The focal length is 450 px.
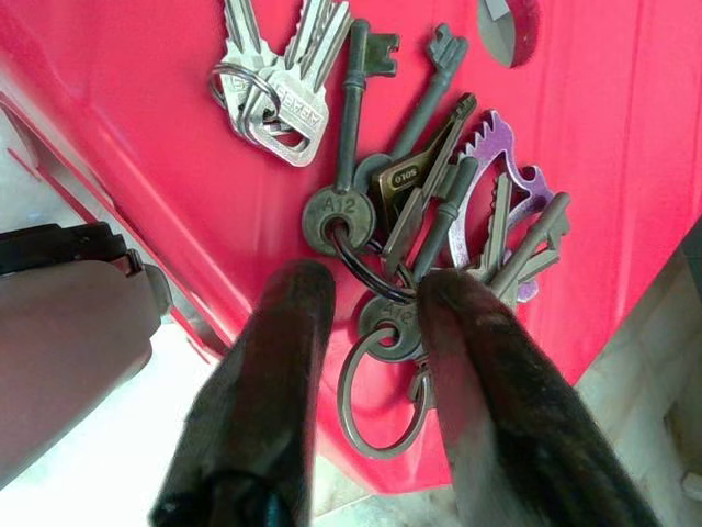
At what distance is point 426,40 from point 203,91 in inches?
2.73

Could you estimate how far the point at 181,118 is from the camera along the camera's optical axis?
0.330 feet

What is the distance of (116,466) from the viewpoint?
53.2 centimetres

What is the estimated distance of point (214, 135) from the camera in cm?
10.4

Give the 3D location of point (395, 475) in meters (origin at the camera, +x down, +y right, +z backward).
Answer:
(0.067, 0.014, -0.134)

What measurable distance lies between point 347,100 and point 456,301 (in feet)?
0.204

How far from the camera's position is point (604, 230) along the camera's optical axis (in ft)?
0.576

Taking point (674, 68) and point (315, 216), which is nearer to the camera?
point (315, 216)

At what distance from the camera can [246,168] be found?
0.355 ft

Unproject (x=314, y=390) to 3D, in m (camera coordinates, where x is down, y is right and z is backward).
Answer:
(0.021, -0.005, -0.068)

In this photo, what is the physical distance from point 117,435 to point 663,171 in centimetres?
59.3

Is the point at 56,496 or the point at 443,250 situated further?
the point at 56,496

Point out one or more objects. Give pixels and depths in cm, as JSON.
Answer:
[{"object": "keys", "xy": [386, 209], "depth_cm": 12.1}, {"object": "stool", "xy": [142, 133], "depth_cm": 9.7}]

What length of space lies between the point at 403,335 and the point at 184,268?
0.058 m

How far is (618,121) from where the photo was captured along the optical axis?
17.4cm

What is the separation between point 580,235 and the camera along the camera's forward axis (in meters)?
0.170

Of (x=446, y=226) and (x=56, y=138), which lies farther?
(x=446, y=226)

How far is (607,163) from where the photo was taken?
0.173m
